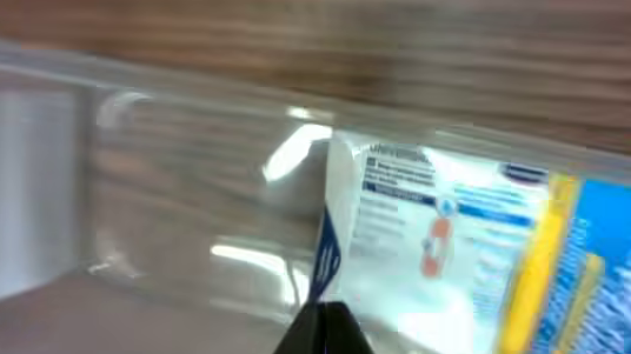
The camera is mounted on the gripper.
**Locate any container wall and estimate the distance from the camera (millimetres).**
(181, 151), 192 millimetres

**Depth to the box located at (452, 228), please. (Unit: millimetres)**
I'd say 145 millimetres.

